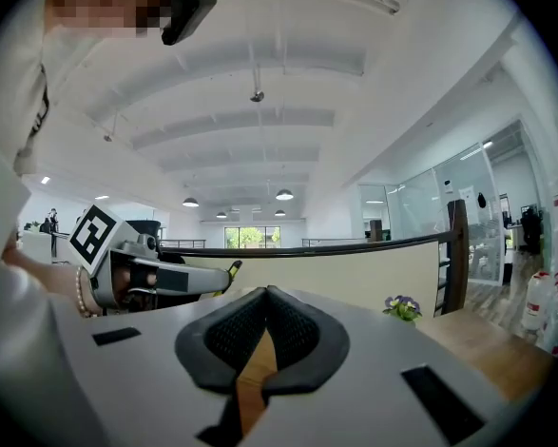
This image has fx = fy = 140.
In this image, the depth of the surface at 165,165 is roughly 3.76 meters.
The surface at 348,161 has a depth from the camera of 2.58 meters.
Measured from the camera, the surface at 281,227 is 5.66 meters away.
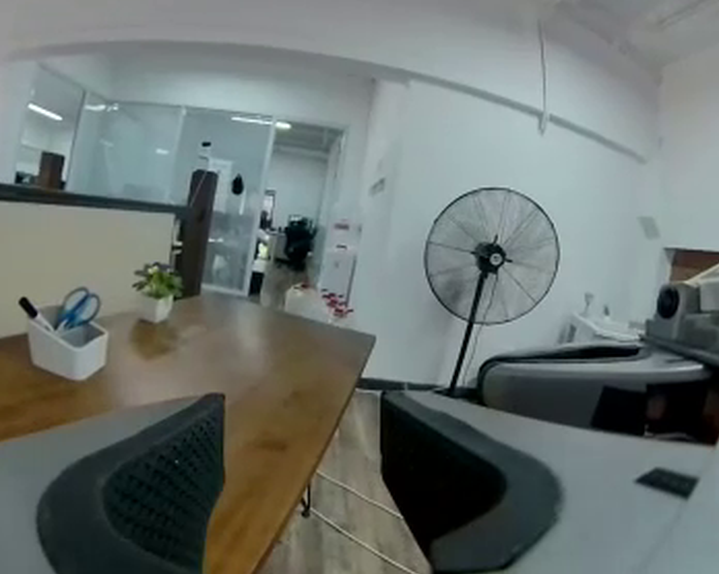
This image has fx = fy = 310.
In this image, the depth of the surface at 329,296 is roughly 2.46 meters.
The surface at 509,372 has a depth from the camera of 0.14 meters.
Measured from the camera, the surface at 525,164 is 2.00 meters away.
